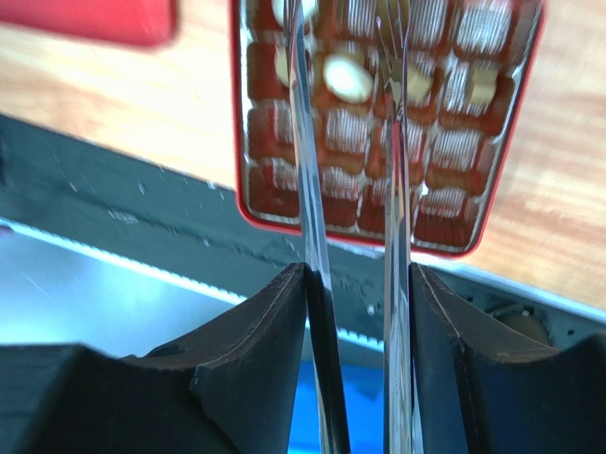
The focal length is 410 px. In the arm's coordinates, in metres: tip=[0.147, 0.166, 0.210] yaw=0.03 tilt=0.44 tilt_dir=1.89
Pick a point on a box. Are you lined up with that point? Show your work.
Box: pixel (504, 132)
Going straight down, the gripper lands at: (391, 137)
Offset right in the picture ≈ 0.077 m
Offset up in the picture ≈ 0.017 m
Picture right, in the arm's axes = (cos(yaw), sin(yaw)) = (cos(0.03), sin(0.03)) = (1.000, 0.030)
Picture up, in the arm's axes = (-sin(yaw), cos(yaw)) = (-0.030, 1.000)
Move = offset right × picture right + offset up × picture up = 0.077 × (1.000, 0.030) + 0.017 × (-0.030, 1.000) = (0.076, 0.019) m
New position = tip + move = (0.147, 0.166) + (0.076, 0.019) = (0.223, 0.185) m
Length of the move = √(0.076² + 0.019²) = 0.078 m
Lined up (within 0.02 m)? 0.078 ≥ 0.02, so no
